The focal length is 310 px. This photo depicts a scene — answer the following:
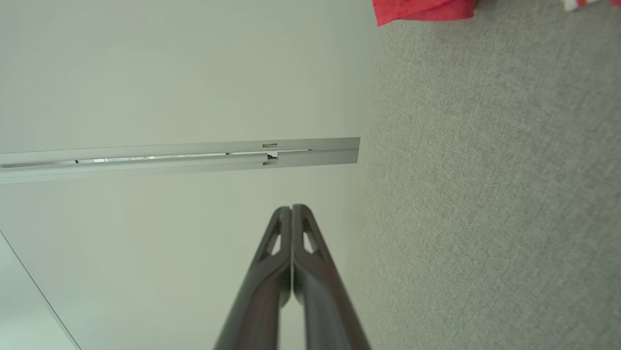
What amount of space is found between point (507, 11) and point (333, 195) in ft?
2.307

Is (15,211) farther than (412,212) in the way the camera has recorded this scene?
Yes

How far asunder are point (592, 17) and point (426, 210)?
148 millimetres

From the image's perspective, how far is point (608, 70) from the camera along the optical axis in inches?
4.59

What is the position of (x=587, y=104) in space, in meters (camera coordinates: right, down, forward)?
(0.106, -0.027, 0.124)

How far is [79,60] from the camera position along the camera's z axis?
602 millimetres

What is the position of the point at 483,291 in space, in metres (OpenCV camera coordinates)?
(0.101, 0.069, 0.183)

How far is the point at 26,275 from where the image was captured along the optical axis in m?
0.846

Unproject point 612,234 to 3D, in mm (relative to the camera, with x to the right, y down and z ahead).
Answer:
(111, 22, 116)

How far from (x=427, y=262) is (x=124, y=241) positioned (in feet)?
2.907

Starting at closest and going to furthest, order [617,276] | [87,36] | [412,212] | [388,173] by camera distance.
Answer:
[617,276]
[412,212]
[388,173]
[87,36]

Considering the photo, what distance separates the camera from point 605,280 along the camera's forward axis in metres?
0.119

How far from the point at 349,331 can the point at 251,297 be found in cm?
2.2

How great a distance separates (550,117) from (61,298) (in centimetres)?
130.0

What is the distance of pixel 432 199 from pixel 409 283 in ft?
0.277

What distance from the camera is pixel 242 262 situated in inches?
36.52

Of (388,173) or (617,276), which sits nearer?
(617,276)

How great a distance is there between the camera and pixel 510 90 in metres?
0.160

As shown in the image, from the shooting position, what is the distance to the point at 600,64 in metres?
0.119

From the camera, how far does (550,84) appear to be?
139mm

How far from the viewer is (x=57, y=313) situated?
0.956 metres

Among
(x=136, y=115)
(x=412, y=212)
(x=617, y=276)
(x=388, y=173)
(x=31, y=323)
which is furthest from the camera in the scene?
(x=31, y=323)

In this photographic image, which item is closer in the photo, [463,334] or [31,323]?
[463,334]
